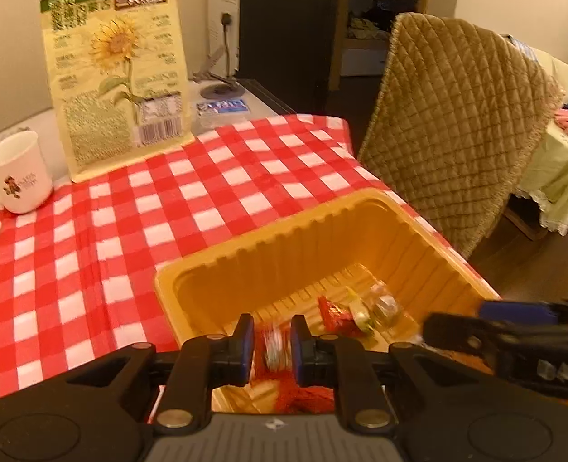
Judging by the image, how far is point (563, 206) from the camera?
1.268 meters

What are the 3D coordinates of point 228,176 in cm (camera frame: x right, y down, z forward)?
(-6.9, -6.9, 41.8)

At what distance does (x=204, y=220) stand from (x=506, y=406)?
1.115 feet

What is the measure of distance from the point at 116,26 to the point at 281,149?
296 mm

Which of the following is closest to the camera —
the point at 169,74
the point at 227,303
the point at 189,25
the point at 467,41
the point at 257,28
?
the point at 227,303

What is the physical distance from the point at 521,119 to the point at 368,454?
717 mm

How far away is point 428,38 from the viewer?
2.106 ft

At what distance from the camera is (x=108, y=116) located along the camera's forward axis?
391 mm

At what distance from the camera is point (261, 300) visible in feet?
0.920

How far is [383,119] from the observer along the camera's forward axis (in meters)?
0.819

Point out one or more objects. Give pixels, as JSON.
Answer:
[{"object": "blurred red-wrapped candy", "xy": [273, 350]}]

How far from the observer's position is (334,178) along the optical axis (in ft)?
1.420

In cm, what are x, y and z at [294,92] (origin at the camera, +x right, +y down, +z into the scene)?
(3.1, -40.3, 92.6)

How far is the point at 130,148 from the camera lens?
1.396ft

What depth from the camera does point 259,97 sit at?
2.023 feet

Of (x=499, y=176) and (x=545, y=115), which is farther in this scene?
(x=499, y=176)

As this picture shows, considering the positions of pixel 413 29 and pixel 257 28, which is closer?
pixel 413 29

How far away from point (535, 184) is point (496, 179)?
1.165m
